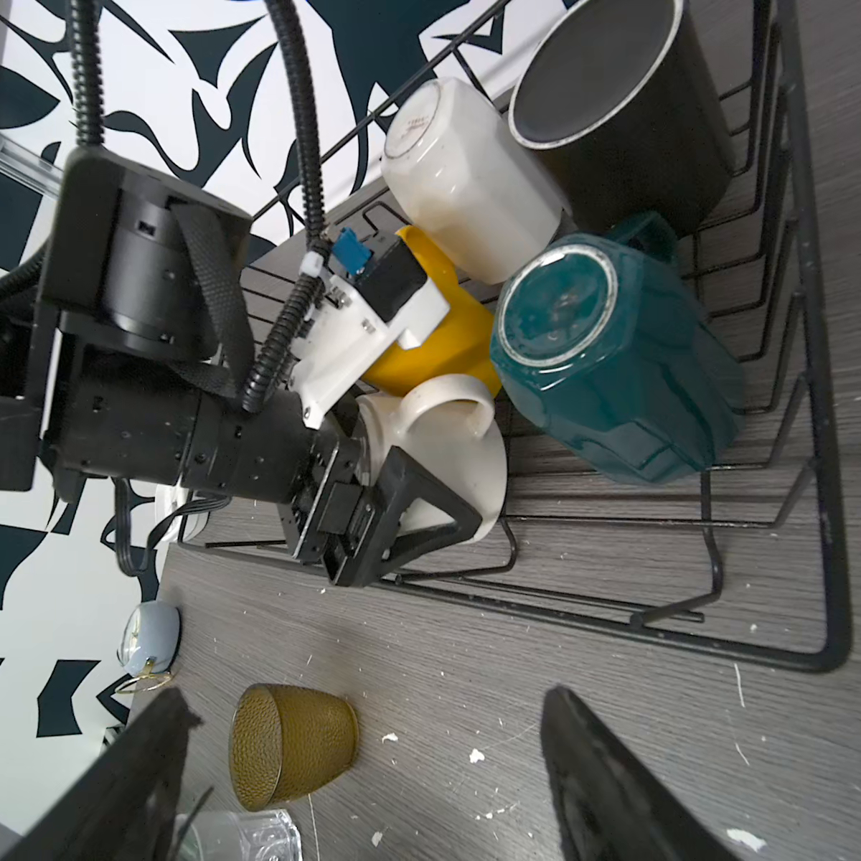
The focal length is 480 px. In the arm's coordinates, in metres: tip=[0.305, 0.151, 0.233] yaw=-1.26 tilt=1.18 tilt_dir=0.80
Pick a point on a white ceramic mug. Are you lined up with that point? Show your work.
White ceramic mug: pixel (460, 448)
Where the gripper would land, going straight down: (714, 706)
Gap right in the image ~ -0.062 m
Gap up in the image ~ 0.120 m
Image right, in the arm's axes = (cos(yaw), sin(yaw)) = (cos(-1.26), sin(-1.26)) = (0.306, -0.952)
Image up, in the arm's axes = (-sin(yaw), cos(yaw)) = (0.952, 0.306)
Move = gap right * image right + gap up * image up = -0.062 * (0.306, -0.952) + 0.120 * (0.952, 0.306) = (0.095, 0.096) m
Goal = tip + move = (0.305, 0.151) + (0.095, 0.096) = (0.400, 0.247) m
Distance to move = sqrt(0.095**2 + 0.096**2) = 0.135 m
Lined up (within 0.02 m)? 0.135 >= 0.02, so no
